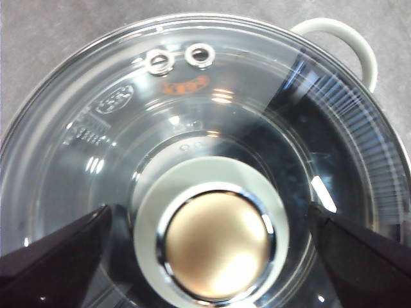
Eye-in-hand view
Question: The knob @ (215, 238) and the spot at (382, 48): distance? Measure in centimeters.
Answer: 32.9 cm

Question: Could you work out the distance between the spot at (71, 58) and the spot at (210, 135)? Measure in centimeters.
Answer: 11.9 cm

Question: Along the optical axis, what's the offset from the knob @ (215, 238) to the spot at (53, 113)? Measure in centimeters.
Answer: 6.2 cm

